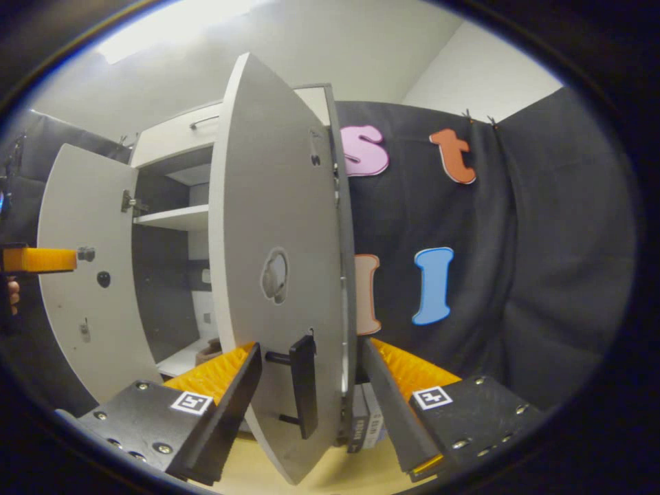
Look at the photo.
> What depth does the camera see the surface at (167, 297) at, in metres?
about 0.512 metres
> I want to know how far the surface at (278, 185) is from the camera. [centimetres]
about 19.4 centimetres
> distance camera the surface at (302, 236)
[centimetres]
about 23.4 centimetres
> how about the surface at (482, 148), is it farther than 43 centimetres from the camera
yes
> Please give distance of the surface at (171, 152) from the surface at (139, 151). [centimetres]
about 14.6 centimetres
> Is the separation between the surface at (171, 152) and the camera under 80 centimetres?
yes
